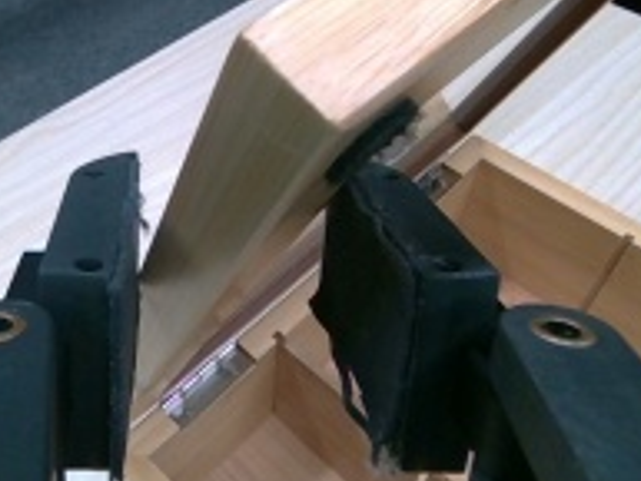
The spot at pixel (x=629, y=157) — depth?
0.471 metres from the camera.
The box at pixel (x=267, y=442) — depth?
0.339 metres from the camera.
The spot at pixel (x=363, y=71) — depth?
0.066 metres from the camera.
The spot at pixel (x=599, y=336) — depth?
0.078 metres from the camera.
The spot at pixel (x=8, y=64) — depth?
1.482 metres from the camera.
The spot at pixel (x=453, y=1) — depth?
0.070 metres from the camera.
